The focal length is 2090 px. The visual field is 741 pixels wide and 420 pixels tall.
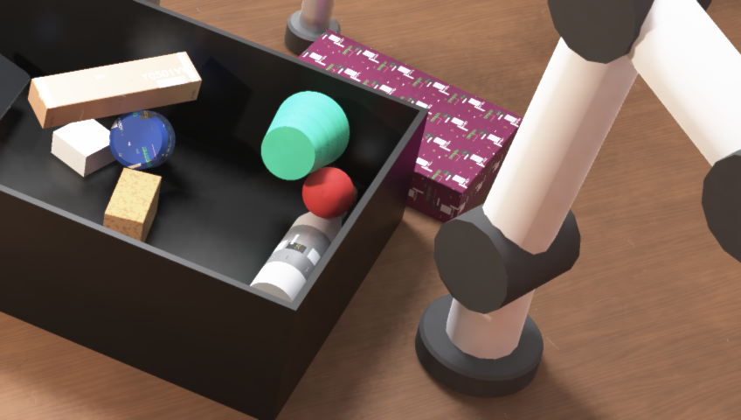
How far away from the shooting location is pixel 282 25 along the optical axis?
9.210 ft

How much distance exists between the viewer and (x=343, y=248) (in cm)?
225.5

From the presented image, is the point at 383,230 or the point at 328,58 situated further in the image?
the point at 328,58

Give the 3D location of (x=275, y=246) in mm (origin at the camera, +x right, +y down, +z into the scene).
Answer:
(-112, 43, 2460)

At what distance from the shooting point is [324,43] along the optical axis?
269.7 centimetres

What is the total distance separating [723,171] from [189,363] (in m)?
0.662

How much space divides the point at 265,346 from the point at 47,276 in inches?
10.03

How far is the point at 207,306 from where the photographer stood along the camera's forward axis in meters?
2.179

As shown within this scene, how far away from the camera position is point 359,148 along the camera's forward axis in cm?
249.6

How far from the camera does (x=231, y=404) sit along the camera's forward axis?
2248 mm

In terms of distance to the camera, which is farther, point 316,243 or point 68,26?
point 68,26

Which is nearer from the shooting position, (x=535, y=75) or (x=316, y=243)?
(x=316, y=243)

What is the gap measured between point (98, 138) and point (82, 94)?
0.432 feet

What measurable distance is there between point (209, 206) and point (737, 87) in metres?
0.798

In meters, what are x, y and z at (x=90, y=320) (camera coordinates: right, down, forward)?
(-0.302, 0.119, 2.256)

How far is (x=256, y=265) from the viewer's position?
242.8 centimetres

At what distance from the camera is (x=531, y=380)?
2.358 metres
